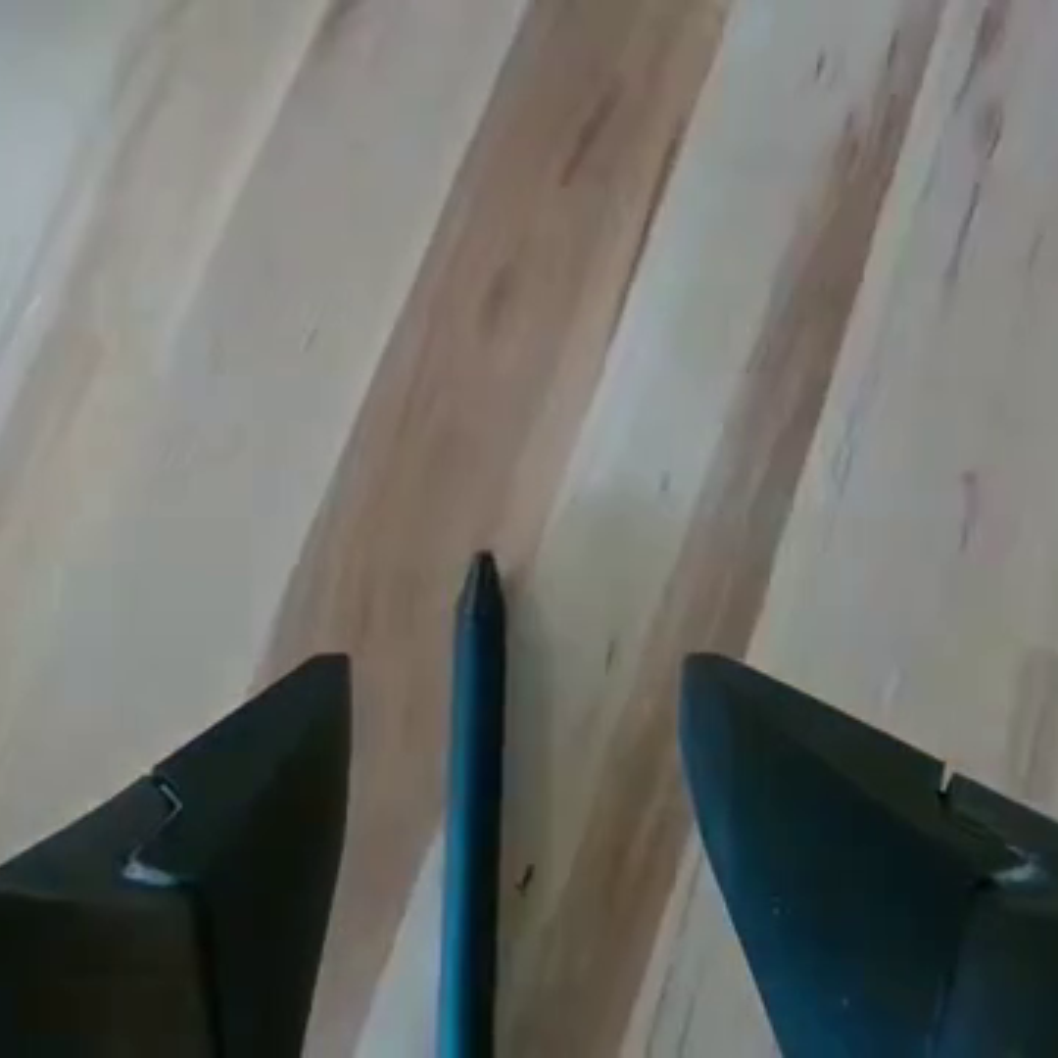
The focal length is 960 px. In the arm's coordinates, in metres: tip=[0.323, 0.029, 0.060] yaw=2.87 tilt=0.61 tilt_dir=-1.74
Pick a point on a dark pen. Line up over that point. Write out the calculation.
Dark pen: pixel (477, 794)
Going straight down, the gripper lands at: (532, 736)
Gap right in the image ≈ -0.011 m
Gap up in the image ≈ -0.010 m
Image right, in the arm's axes = (cos(yaw), sin(yaw)) = (cos(2.87), sin(2.87)) = (-0.963, 0.268)
Image up, in the arm's axes = (-sin(yaw), cos(yaw)) = (-0.268, -0.963)
Move = gap right × image right + gap up × image up = -0.011 × (-0.963, 0.268) + (-0.010) × (-0.268, -0.963) = (0.013, 0.007) m
Goal = tip + move = (0.323, 0.029) + (0.013, 0.007) = (0.336, 0.036) m
Length of the move = √(0.013² + 0.007²) = 0.015 m
Lined up before moving (within 0.02 m)? 0.015 < 0.02, so yes
